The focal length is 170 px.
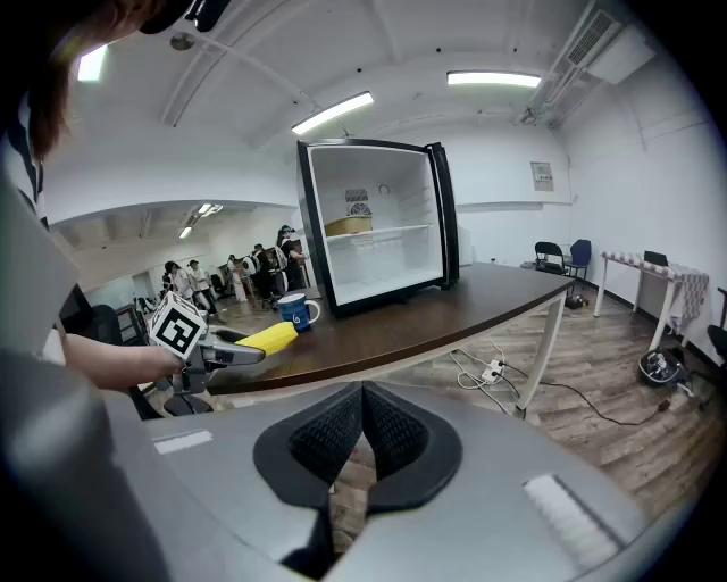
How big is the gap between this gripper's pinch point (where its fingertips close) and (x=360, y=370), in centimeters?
21.5

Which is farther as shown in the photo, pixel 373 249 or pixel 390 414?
pixel 373 249

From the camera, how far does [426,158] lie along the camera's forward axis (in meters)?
0.472

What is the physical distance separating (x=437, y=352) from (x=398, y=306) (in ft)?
0.683

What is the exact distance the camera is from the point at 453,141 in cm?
244.7

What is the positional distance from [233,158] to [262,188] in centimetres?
77.3

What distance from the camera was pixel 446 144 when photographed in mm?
2518

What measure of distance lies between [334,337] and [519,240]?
3.915 meters

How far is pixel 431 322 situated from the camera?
1.265ft

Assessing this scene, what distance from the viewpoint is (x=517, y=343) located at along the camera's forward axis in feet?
3.968

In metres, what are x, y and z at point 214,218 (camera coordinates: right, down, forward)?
(-3.699, -1.784, 3.221)

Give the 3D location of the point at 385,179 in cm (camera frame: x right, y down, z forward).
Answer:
(8.6, -46.5, 63.3)

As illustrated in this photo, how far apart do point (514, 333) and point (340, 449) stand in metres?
1.979

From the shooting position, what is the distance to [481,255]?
9.914 feet

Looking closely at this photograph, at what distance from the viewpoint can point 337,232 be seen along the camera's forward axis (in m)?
0.493

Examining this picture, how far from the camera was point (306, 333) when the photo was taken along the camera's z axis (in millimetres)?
434

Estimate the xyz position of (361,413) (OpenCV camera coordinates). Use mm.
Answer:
(-2, 80, 99)

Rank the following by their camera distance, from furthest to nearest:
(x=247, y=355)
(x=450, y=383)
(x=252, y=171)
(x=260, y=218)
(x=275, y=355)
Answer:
(x=260, y=218) > (x=252, y=171) > (x=450, y=383) > (x=275, y=355) > (x=247, y=355)

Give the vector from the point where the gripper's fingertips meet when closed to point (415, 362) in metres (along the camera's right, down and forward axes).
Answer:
(0.109, 0.090, 0.219)

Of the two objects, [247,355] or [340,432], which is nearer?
[340,432]

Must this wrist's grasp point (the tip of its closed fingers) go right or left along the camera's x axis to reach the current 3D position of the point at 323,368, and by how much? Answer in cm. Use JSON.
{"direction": "left", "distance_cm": 6.8}

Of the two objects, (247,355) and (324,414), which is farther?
(247,355)

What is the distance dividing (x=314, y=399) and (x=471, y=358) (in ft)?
5.078

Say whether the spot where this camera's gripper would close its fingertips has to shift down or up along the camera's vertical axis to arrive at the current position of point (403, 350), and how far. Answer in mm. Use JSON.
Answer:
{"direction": "down", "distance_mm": 59}

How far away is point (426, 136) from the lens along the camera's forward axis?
2583mm

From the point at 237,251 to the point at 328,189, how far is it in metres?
4.282

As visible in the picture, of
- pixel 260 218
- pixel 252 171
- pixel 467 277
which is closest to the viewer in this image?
pixel 467 277
